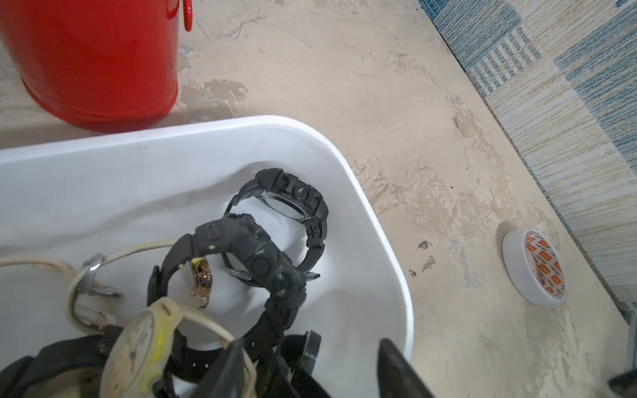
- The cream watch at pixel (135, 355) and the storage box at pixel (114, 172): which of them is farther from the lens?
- It would be the storage box.
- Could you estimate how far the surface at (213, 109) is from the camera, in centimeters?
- 21.5 cm or so.
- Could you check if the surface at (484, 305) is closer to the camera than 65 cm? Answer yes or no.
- Yes.
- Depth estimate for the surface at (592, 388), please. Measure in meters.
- It's about 0.323 m away.
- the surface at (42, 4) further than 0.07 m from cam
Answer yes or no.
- Yes.
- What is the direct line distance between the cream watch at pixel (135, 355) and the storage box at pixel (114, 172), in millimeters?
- roughly 81 mm
